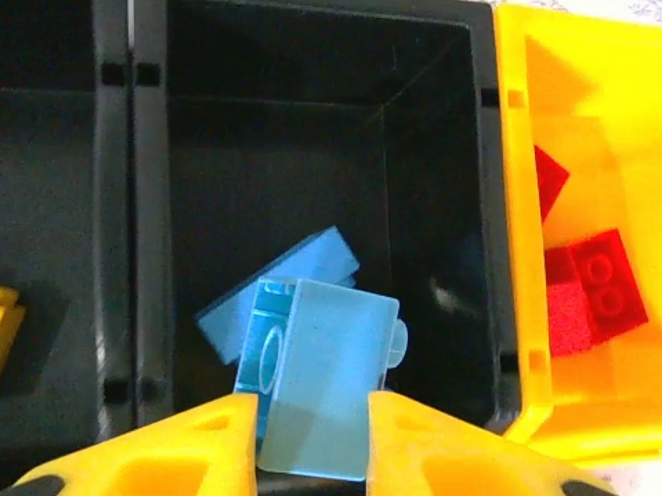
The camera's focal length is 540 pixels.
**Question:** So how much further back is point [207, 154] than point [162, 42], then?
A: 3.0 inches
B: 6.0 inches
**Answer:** A: 3.0 inches

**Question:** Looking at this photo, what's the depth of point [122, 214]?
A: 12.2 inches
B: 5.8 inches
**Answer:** B: 5.8 inches

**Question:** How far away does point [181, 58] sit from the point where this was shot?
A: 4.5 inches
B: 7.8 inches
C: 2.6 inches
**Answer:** B: 7.8 inches

